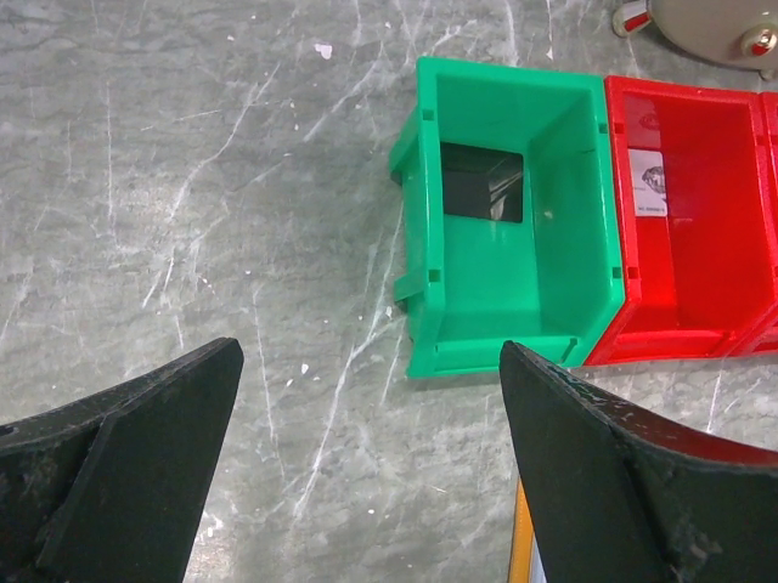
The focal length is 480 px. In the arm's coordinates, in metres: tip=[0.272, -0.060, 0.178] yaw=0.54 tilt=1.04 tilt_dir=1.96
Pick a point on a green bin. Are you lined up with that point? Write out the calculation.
Green bin: at (533, 278)
Where the gripper would land if it went straight down: (331, 361)
Offset right in the image ≈ 0.147 m
Offset up in the image ≈ 0.060 m
Image right, in the arm's axes = (cos(yaw), sin(yaw)) = (cos(0.54), sin(0.54)) = (0.858, 0.514)
Image up, in the arm's axes = (-sin(yaw), cos(yaw)) = (-0.514, 0.858)
Move = offset right × image right + offset up × image up = 0.147 × (0.858, 0.514) + 0.060 × (-0.514, 0.858) = (0.095, 0.127) m
Goal = tip + move = (0.272, -0.060) + (0.095, 0.127) = (0.367, 0.067) m
Length of the move = √(0.095² + 0.127²) = 0.159 m
Lined up (within 0.02 m)? 0.159 ≥ 0.02, so no
